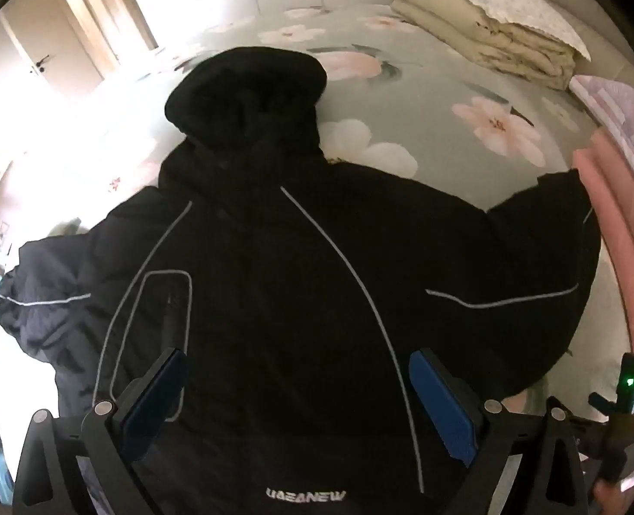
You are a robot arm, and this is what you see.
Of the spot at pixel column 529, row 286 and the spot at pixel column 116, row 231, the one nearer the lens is the spot at pixel column 529, row 286.
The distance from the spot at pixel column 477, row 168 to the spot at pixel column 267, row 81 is 13.5 in.
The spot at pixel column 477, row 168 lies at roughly 13.2 in from the camera.
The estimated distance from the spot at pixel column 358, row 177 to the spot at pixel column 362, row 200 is 1.4 in.
